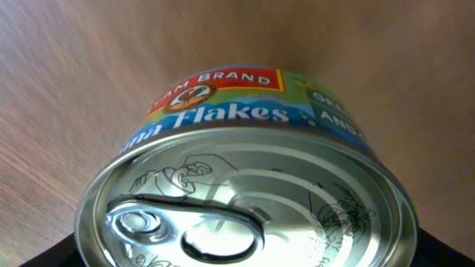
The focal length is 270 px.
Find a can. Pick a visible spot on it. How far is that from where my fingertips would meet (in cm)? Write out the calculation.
Where the fingertips would meet: pixel (250, 213), depth ~ 9.5 cm
Can: pixel (246, 182), depth ~ 6.0 cm
Ahead = object depth - fingertip depth = 6.0 - 9.5 = -3.5 cm
Right of the fingertips ~ -0.1 cm
Down from the fingertips ~ -1.9 cm
Straight-line distance = sqrt(ahead**2 + right**2 + down**2) = sqrt((-3.5)**2 + (-0.1)**2 + (-1.9)**2) = 4.0 cm
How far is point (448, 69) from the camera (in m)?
0.125
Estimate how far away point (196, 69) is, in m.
0.113
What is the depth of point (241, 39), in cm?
11.0
